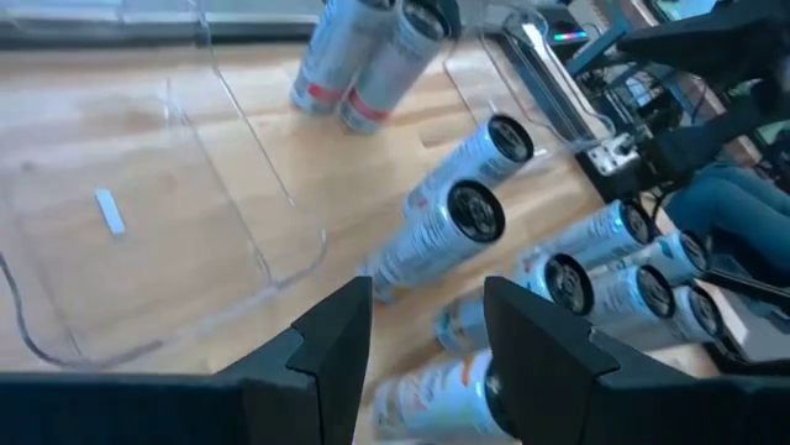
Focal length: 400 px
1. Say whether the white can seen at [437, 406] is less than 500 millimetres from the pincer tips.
yep
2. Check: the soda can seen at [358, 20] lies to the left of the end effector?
yep
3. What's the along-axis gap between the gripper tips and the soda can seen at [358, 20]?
Approx. 0.299 metres.
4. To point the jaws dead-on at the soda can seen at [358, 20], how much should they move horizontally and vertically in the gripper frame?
Left 0.046 metres, then up 0.106 metres.
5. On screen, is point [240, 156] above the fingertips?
Yep.
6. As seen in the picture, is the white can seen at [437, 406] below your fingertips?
Yep.
